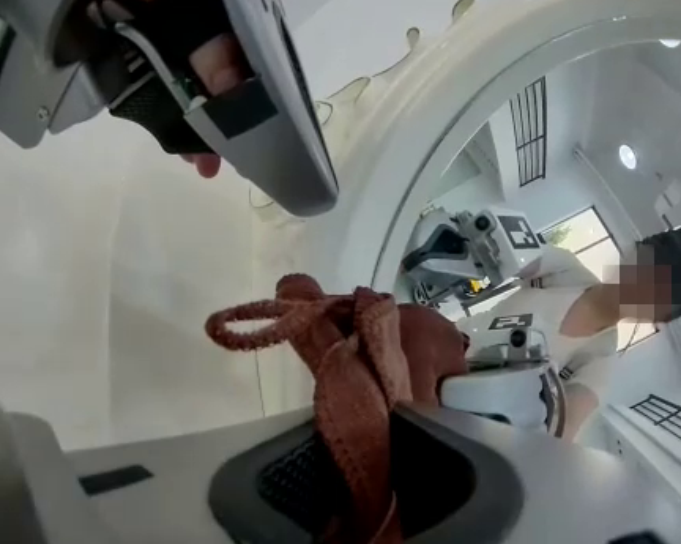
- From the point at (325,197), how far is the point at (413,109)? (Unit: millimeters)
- approximately 105 mm
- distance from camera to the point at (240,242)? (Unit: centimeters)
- approximately 26.0 cm
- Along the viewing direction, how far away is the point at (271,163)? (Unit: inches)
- approximately 3.2 in
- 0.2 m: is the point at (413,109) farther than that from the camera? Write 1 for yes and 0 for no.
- 0
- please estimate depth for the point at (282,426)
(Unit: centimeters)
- approximately 7.6 cm
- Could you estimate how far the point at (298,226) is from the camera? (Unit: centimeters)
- approximately 19.9 cm
